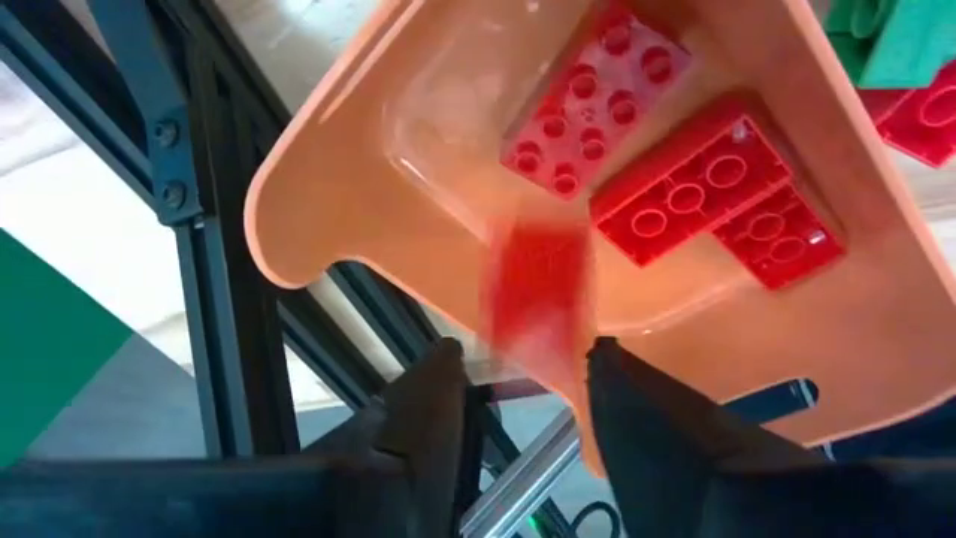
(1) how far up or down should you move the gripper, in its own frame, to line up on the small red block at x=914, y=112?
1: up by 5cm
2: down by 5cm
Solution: 1
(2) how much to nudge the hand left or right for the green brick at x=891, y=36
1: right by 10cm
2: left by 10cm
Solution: 1
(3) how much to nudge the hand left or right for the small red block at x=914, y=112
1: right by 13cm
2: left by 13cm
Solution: 1
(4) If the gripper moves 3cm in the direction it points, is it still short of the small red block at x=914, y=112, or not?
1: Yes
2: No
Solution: 1
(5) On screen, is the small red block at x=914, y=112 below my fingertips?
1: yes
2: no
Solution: 2
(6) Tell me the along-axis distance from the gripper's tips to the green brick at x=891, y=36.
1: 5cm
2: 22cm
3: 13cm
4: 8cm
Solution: 1
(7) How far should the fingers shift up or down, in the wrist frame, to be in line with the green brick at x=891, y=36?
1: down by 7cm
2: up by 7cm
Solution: 2
